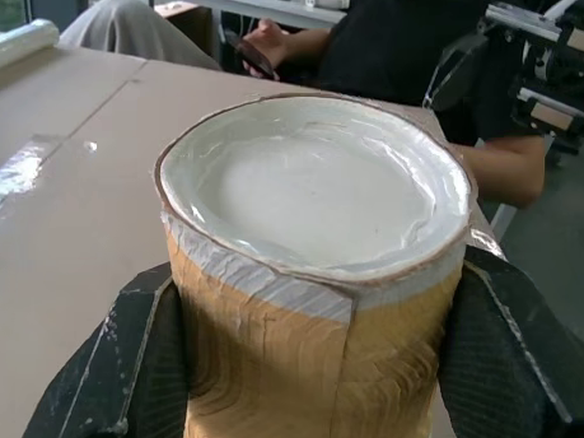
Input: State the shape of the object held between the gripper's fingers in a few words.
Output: A round cylinder
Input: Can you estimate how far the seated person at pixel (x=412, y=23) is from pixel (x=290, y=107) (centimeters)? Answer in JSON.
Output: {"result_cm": 87.4}
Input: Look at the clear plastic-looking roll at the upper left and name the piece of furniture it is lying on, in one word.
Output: Table
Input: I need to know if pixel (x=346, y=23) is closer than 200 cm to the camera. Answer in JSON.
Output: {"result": true}
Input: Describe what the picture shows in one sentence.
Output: A gripper with dark fingers holds an upright orange and white cylindrical object over a light-coloured table, while a person in dark clothing sits in the background with a phone in hand.
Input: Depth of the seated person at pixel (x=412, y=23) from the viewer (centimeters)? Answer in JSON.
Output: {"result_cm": 89.8}
